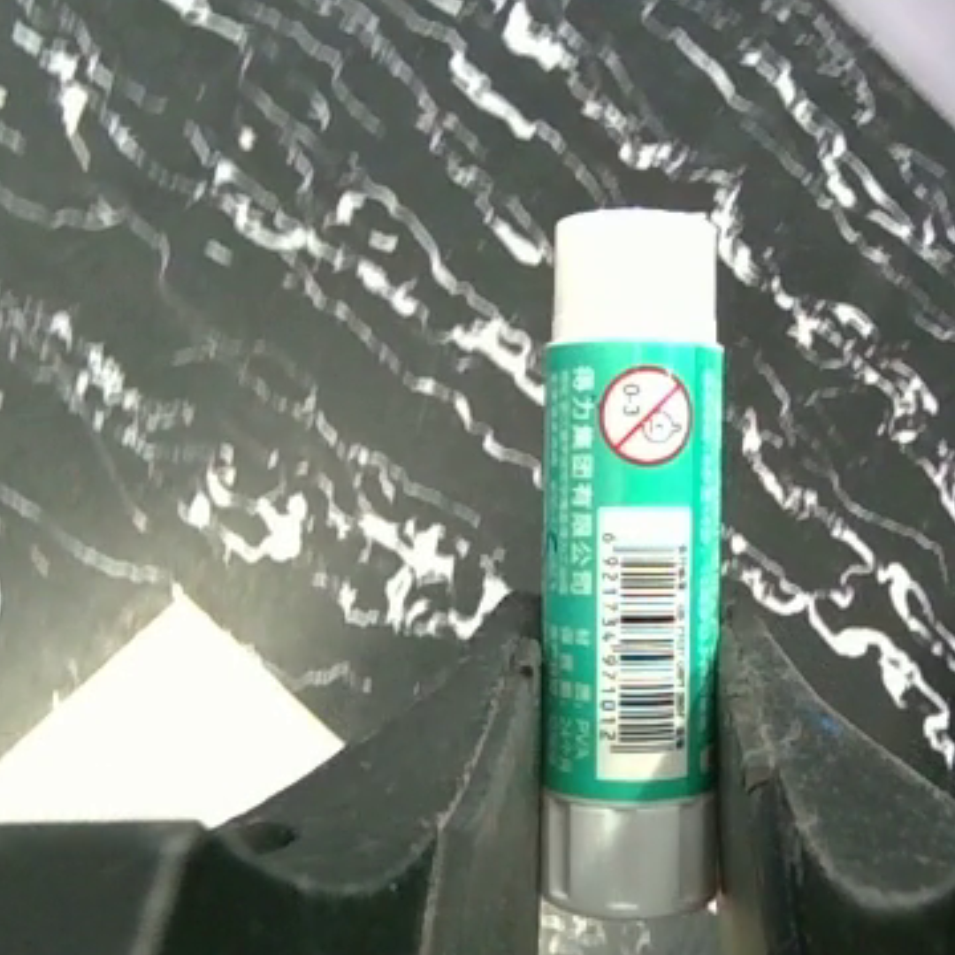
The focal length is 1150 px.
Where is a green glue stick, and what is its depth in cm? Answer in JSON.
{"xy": [632, 356], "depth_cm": 11.7}
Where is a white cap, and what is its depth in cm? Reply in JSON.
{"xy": [632, 263], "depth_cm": 11.8}
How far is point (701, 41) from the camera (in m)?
0.653
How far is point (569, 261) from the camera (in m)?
0.121
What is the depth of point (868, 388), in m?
0.601
